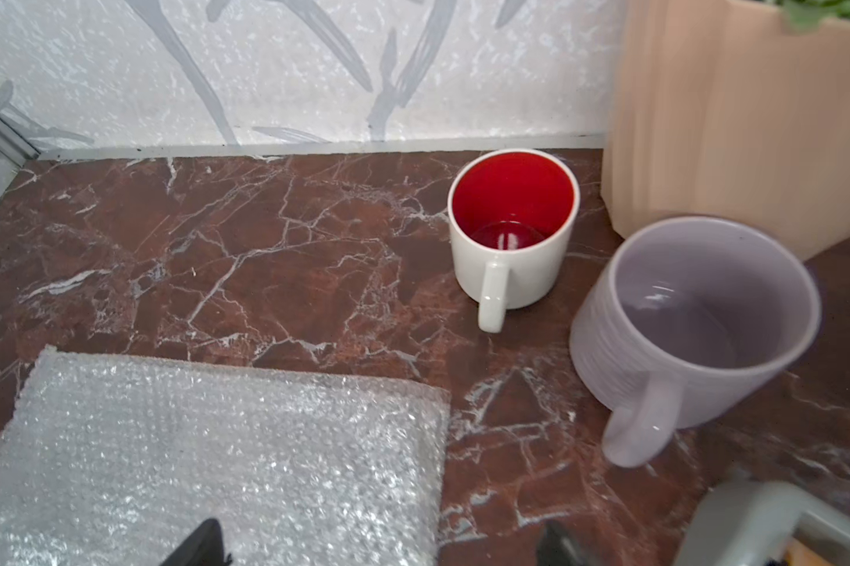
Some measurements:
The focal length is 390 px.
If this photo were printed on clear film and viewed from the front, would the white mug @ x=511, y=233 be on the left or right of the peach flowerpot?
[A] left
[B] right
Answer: A
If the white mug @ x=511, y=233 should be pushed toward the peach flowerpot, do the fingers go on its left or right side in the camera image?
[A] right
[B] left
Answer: B
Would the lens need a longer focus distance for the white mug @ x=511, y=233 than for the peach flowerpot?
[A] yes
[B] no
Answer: A
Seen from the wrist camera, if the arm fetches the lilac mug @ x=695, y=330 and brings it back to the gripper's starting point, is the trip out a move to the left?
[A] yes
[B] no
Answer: B
